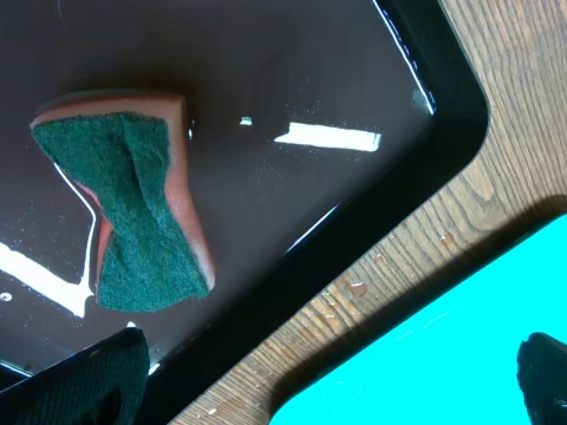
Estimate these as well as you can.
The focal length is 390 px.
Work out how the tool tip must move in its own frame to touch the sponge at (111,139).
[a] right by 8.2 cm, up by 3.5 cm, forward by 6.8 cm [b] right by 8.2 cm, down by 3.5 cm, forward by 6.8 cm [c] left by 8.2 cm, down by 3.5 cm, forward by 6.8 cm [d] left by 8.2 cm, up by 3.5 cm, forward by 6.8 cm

d

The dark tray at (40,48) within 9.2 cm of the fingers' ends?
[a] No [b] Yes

a

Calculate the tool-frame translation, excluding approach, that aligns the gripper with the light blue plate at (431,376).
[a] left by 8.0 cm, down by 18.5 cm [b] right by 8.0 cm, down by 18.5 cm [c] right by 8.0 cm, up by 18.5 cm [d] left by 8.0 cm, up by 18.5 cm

b

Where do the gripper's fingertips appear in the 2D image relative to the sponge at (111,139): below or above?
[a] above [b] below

b

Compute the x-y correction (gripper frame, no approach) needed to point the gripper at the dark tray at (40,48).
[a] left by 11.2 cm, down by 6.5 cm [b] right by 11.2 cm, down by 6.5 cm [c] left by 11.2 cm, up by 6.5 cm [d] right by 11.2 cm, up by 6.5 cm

c

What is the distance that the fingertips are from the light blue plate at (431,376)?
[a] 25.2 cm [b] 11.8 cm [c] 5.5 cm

a

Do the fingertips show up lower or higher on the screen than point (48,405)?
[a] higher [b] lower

a

